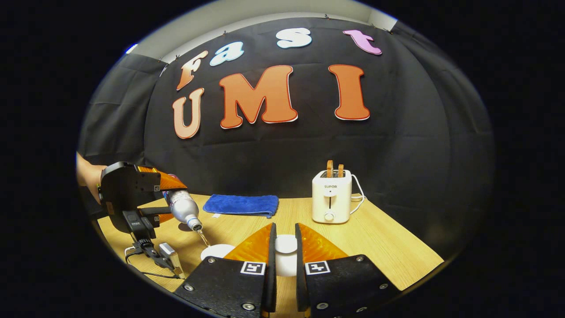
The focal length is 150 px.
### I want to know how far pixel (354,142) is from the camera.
It's 53.6 cm away.

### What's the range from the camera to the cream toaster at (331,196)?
37.4 cm from the camera.

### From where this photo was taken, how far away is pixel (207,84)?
That's 59.7 cm.

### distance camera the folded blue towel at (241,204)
58.6 cm, roughly.

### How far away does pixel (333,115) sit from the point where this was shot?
52.7 cm.

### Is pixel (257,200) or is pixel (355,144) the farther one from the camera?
Pixel (257,200) is farther.

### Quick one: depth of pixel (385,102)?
I'd say 44.6 cm.

